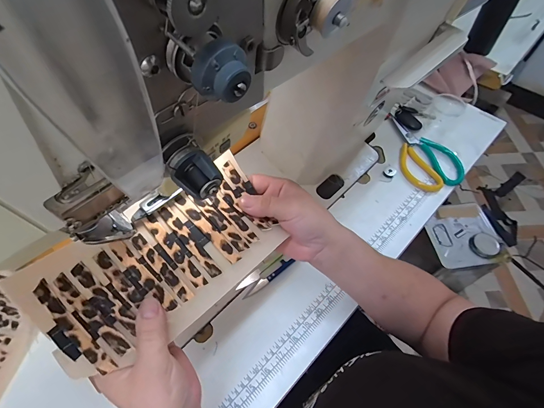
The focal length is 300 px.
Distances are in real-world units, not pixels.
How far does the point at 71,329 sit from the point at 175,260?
0.283 feet

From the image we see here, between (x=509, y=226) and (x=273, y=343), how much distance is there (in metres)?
1.33

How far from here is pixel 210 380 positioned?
1.213ft

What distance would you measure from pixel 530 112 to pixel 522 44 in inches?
44.99

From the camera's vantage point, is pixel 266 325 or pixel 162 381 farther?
pixel 266 325

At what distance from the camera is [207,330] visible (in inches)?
15.77

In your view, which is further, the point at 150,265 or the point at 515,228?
the point at 515,228

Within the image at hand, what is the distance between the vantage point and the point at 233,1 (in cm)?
12.1

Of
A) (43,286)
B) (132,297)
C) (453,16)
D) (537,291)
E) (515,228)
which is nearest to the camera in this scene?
(43,286)

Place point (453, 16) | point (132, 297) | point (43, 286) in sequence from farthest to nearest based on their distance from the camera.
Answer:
point (453, 16) > point (132, 297) > point (43, 286)

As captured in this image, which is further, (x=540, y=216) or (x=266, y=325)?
(x=540, y=216)

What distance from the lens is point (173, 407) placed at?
0.751 feet

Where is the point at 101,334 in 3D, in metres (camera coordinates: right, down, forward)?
(-0.132, 0.101, 0.235)

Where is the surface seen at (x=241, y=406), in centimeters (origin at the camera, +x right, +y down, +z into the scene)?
(-3.6, 23.7, 35.5)

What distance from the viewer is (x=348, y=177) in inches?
20.83

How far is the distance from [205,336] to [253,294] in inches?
3.23

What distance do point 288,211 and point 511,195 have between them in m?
1.50

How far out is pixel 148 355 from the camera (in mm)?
230

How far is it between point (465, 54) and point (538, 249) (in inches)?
38.68

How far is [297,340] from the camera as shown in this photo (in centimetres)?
39.3

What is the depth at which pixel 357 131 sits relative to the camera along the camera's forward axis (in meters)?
0.54

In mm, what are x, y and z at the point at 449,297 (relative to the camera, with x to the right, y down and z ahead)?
(212, 112, 358)

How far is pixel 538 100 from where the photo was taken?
152.3 cm
